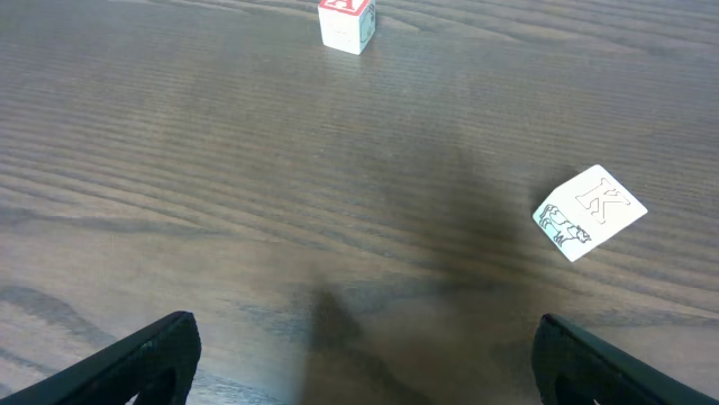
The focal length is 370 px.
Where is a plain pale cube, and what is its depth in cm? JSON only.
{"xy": [348, 18], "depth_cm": 23.6}
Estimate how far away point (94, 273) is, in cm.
18.9
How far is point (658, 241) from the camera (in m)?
0.189
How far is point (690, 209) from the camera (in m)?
0.197
